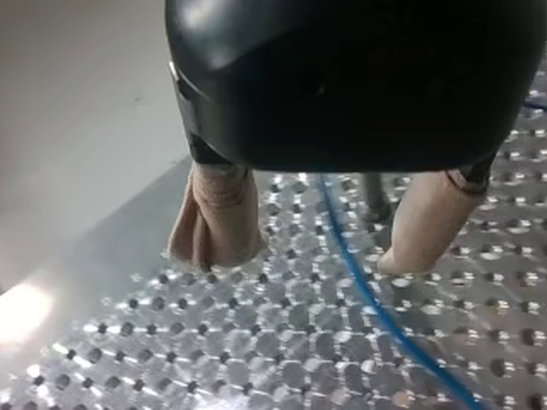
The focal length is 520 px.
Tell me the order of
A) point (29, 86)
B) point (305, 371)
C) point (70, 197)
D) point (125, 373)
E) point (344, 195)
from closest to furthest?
point (305, 371) → point (125, 373) → point (344, 195) → point (70, 197) → point (29, 86)

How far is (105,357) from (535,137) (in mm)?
256

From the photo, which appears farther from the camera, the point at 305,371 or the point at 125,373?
the point at 125,373

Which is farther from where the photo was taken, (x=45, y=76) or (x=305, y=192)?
(x=45, y=76)

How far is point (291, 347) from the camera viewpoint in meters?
0.250

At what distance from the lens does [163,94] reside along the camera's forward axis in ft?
4.510

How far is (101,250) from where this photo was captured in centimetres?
30.7

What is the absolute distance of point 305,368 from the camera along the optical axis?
243 mm

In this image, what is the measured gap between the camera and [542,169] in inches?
10.43

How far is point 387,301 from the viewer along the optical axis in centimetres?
25.0

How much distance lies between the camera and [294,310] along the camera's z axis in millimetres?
259

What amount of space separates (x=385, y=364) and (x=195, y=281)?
0.364 feet

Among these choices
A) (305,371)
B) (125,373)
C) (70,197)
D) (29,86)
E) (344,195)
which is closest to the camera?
(305,371)

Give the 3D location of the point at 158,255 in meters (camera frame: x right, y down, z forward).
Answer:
(-0.065, 0.029, 0.296)

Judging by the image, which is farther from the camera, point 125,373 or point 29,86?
point 29,86

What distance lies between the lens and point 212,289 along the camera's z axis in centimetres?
27.6

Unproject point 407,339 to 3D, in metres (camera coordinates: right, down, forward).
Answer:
(0.063, 0.063, 0.238)

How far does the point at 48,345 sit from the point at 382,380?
177 mm

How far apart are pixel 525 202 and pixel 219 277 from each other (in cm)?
16.3

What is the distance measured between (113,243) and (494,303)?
0.688 ft

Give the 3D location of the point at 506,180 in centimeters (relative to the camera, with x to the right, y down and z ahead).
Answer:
(12.3, -1.3, 26.9)

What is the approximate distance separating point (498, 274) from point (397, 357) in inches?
2.49

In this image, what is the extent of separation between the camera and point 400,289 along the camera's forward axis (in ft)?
0.823
